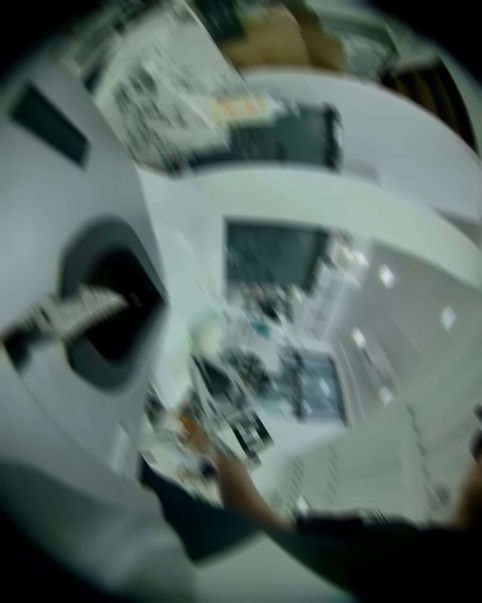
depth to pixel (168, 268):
36 centimetres
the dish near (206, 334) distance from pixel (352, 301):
768 centimetres
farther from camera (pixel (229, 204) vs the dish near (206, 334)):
Pixel (229, 204)
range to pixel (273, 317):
448 centimetres
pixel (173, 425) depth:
180 centimetres
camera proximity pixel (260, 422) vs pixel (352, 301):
Pixel (260, 422)
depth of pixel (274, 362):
274 centimetres
